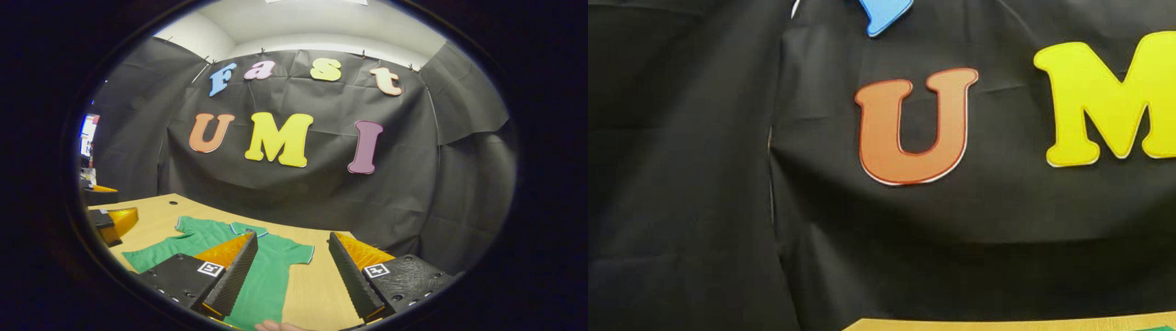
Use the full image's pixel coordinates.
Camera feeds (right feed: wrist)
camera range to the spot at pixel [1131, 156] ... 46.1 centimetres
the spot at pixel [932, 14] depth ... 66.7 centimetres
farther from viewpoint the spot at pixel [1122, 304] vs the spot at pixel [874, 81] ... The spot at pixel [874, 81]
